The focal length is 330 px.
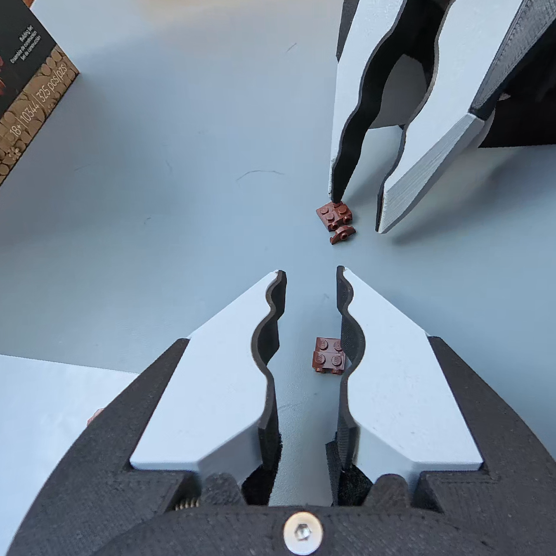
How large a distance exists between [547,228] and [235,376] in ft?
0.581

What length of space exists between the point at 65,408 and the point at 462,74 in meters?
0.247

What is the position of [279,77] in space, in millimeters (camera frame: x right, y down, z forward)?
(4, -149, 264)

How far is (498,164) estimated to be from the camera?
18.4 centimetres

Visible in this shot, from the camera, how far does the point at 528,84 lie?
0.434 feet

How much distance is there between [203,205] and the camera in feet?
0.754

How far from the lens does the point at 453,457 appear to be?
2.29 inches

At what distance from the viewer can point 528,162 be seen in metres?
0.179

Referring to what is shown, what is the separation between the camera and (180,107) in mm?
278

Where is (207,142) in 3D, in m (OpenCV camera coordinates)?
(-0.048, -0.095, 0.255)

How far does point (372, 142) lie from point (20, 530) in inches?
8.98

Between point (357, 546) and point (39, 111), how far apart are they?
1.229 feet

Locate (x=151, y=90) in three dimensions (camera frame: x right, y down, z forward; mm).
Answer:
(-99, -150, 297)

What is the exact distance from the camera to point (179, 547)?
0.048 meters

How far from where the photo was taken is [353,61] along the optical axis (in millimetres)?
160

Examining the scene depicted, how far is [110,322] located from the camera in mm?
210
